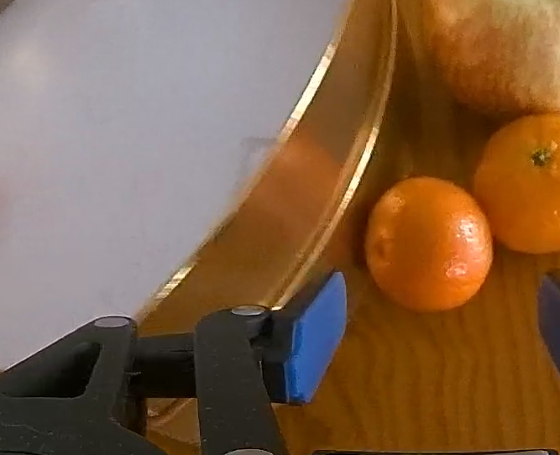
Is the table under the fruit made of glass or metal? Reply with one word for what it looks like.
Wood
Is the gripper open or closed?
The gripper is open.
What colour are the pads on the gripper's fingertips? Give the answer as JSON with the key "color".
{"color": "blue"}
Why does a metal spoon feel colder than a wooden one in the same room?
Metal conducts heat away from your hand faster than wood does.
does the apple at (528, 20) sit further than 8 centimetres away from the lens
Yes.
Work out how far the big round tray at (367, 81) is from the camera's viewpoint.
Roughly 20.0 centimetres.
